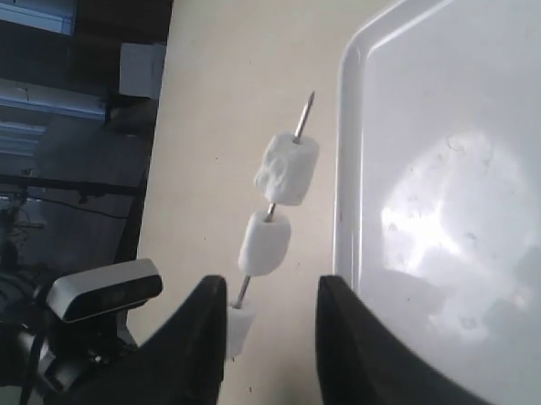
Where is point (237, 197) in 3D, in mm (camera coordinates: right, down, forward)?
(-38, -6, 509)

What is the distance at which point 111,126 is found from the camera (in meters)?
2.218

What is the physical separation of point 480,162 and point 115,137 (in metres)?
2.165

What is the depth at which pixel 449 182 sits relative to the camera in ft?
0.773

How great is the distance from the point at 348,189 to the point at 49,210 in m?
1.805

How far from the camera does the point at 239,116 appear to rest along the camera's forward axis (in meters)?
0.536

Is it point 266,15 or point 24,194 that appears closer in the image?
point 266,15

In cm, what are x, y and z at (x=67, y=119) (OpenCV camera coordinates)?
(-99.2, -40.5, 221.3)

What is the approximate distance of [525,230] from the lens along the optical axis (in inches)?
7.68

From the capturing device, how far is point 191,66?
0.785 metres

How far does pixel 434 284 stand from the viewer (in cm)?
23.7

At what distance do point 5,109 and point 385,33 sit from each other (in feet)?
9.115

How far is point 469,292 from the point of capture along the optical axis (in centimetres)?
21.7

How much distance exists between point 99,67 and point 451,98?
212.7 cm

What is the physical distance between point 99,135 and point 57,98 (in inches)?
23.82

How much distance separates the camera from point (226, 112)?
0.583 meters

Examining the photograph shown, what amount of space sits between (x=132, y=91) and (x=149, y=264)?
160.4cm

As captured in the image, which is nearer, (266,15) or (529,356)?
(529,356)

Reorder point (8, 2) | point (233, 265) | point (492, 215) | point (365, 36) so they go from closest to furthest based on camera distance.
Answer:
point (492, 215)
point (365, 36)
point (233, 265)
point (8, 2)

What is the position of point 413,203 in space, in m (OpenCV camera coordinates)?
(0.082, 0.001, 0.257)

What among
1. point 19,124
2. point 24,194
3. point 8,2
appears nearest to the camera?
point 24,194

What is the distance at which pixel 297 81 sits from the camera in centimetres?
41.2
